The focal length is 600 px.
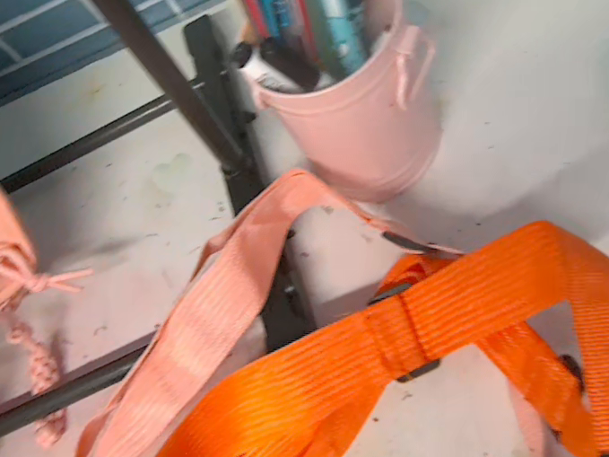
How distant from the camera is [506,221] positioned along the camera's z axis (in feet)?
1.182

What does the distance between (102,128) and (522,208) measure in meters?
0.338

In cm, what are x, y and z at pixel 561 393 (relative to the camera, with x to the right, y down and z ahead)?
(11.0, 6.4, 26.3)

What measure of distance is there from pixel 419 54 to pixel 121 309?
263 mm

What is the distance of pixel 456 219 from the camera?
373mm

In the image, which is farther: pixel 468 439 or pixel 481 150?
pixel 481 150

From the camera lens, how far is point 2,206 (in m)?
0.387

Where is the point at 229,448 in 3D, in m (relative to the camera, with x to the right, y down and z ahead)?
(-0.037, 0.103, 0.333)

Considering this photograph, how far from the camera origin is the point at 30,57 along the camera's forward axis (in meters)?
0.588

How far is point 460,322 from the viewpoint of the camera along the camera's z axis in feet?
0.998

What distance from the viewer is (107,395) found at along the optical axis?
420 mm

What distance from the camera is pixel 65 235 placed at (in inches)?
19.14

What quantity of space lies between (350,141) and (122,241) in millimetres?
210

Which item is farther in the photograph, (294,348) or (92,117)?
(92,117)

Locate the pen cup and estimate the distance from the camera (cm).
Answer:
(355, 121), 32.8 cm

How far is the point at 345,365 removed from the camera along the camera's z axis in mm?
324

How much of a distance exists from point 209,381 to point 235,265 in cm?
6.6

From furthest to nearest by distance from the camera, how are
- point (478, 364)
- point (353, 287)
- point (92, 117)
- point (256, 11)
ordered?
point (92, 117)
point (353, 287)
point (478, 364)
point (256, 11)
